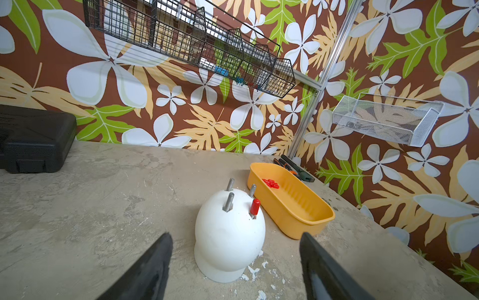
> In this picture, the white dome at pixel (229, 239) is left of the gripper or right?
left
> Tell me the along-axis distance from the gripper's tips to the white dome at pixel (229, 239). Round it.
0.09 m
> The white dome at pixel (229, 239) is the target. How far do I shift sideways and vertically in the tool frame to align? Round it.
left 0.01 m, then down 0.12 m
